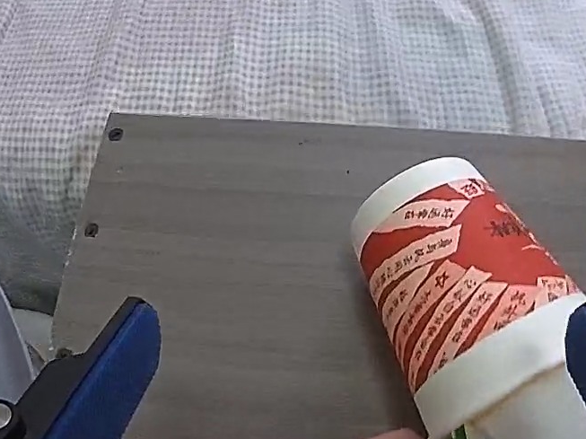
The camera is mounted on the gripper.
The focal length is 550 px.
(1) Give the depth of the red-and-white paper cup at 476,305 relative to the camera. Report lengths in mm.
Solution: Roughly 147 millimeters.
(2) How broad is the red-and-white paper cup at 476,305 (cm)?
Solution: About 5.5 centimeters across.
